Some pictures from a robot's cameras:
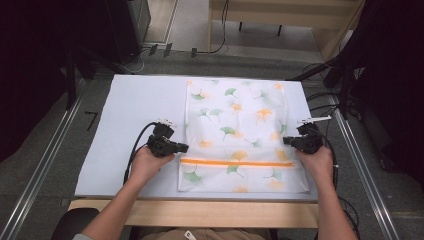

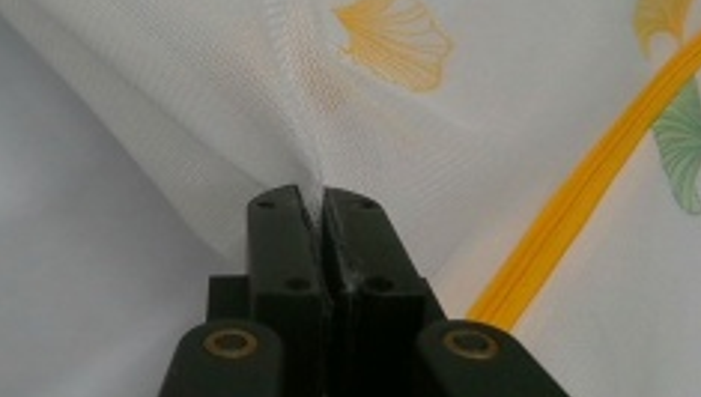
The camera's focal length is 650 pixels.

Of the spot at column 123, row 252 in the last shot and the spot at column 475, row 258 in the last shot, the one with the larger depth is the spot at column 475, row 258 in the last shot.
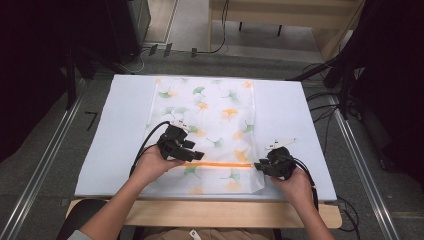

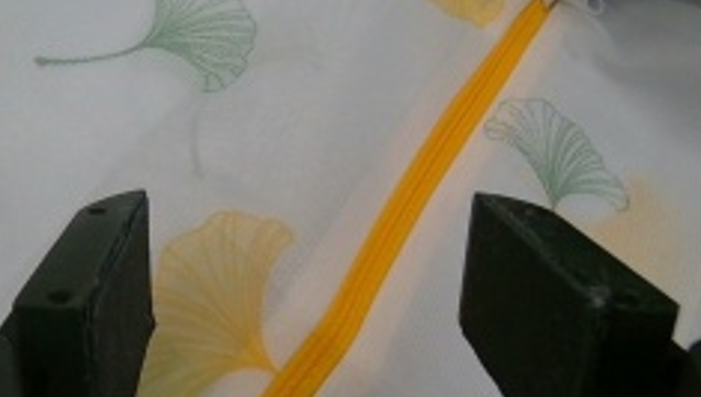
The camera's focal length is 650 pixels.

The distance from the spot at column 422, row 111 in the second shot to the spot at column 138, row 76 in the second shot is 8.3 cm.
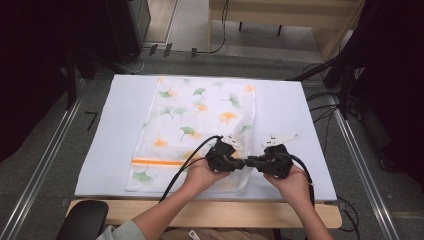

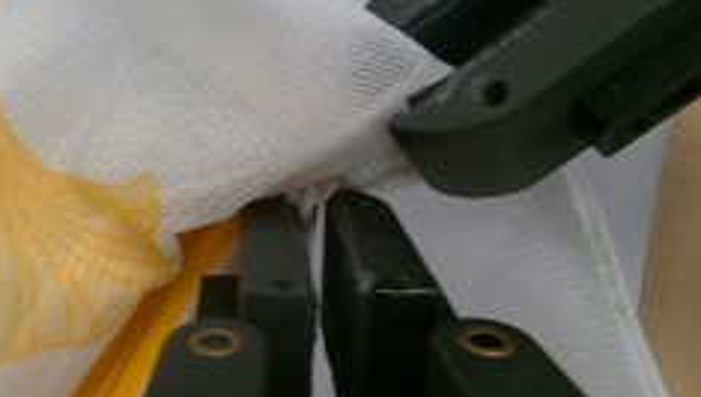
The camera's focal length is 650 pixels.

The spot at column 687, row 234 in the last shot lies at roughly 23.3 cm from the camera.
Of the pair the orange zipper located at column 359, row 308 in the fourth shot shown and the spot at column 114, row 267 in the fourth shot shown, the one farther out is the orange zipper located at column 359, row 308 in the fourth shot shown.
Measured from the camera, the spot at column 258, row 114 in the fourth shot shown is 18.2 cm away.
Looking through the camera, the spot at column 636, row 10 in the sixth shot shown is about 8.5 cm away.
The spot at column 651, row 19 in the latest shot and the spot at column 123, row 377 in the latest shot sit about 9.2 cm from each other.
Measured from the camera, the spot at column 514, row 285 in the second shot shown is 18.0 cm away.
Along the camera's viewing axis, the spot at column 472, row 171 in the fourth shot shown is 20.6 cm out.
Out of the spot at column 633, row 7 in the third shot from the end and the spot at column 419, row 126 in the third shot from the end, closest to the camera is the spot at column 419, row 126 in the third shot from the end.
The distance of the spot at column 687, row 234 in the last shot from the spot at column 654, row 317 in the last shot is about 4.0 cm.
